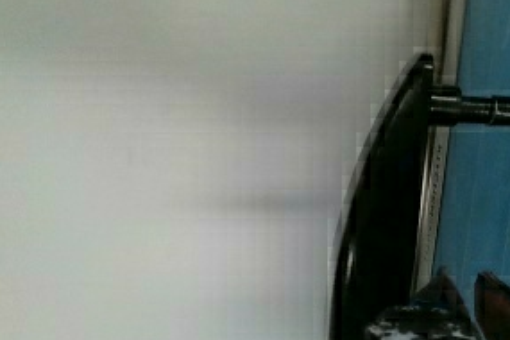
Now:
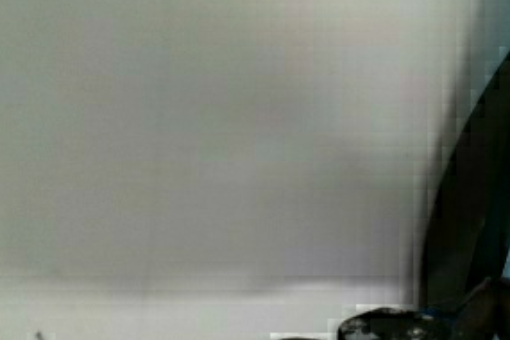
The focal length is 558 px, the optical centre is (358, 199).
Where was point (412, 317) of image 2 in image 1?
on the gripper
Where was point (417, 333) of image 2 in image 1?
on the gripper
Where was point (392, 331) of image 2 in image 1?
on the gripper
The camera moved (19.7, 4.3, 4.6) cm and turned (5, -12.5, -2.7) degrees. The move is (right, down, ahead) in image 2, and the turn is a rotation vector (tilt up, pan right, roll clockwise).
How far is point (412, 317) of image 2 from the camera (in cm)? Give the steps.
In image 1: it moves with the camera, so can't triangulate
Estimated depth ≈ 13.1 cm
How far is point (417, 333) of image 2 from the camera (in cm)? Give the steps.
In image 1: it moves with the camera, so can't triangulate
Estimated depth ≈ 12.2 cm
